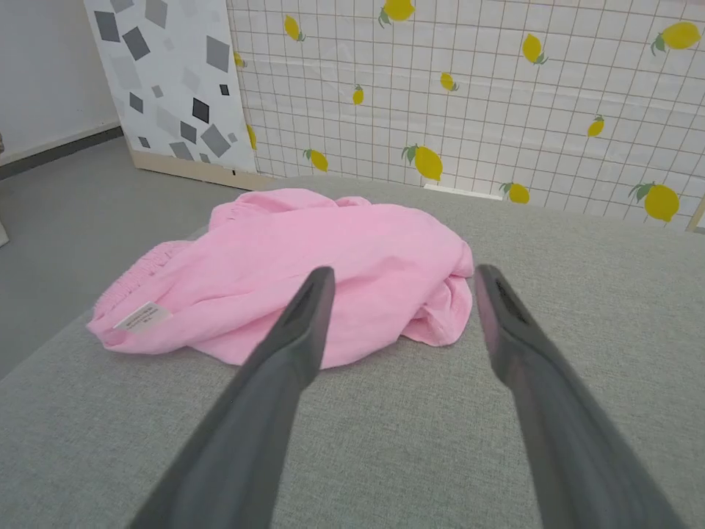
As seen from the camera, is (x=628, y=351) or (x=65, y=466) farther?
(x=628, y=351)

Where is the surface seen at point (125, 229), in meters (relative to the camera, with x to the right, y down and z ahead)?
(-0.680, -0.107, 1.146)

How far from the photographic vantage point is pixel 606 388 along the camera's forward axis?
0.742ft

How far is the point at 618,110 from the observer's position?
28.45 inches

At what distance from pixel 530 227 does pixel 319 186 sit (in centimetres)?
29.0

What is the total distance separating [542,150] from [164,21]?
3.585ft

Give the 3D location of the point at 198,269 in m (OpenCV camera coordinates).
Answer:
(-0.114, 0.003, 0.282)

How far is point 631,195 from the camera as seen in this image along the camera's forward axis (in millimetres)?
805

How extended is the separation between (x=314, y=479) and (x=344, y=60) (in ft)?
3.10

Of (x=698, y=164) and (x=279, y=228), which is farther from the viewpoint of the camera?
(x=698, y=164)

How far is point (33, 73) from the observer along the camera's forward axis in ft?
4.58

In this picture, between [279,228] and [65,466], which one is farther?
[279,228]

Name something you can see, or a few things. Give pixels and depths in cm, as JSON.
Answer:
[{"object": "white panel", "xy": [166, 81], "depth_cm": 114.7}]

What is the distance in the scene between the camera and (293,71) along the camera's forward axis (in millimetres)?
972

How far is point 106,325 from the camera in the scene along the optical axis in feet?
0.86

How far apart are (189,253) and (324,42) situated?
0.82 m

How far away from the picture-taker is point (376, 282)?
10.51 inches

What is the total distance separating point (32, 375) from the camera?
0.28m
